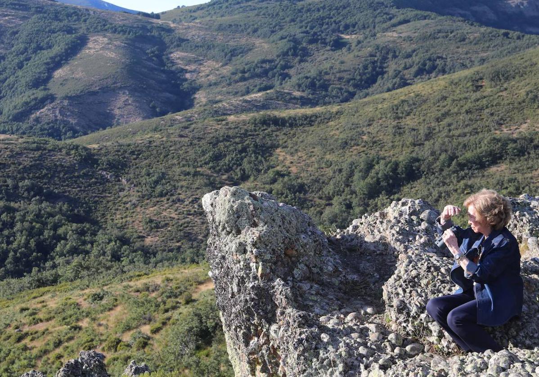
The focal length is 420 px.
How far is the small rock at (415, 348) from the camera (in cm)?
445.3
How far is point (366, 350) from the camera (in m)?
4.375
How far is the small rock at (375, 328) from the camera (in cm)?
482.0
